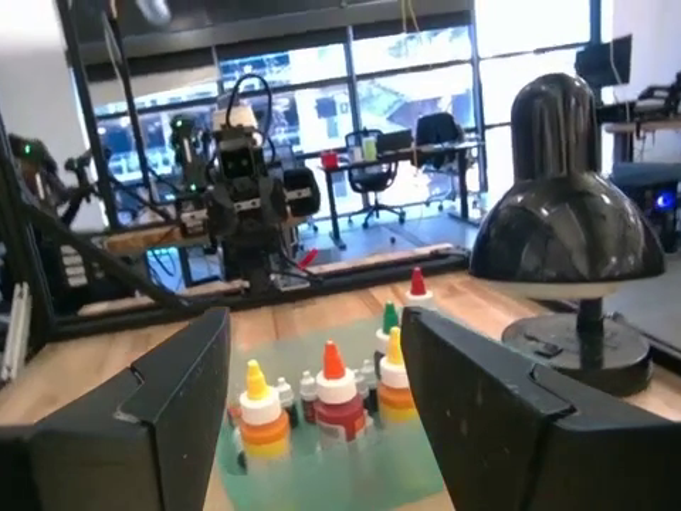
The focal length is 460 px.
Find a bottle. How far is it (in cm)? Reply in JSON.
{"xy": [338, 409], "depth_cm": 31.6}
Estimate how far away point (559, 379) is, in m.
0.07
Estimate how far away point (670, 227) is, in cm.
313.0
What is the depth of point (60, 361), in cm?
67.6
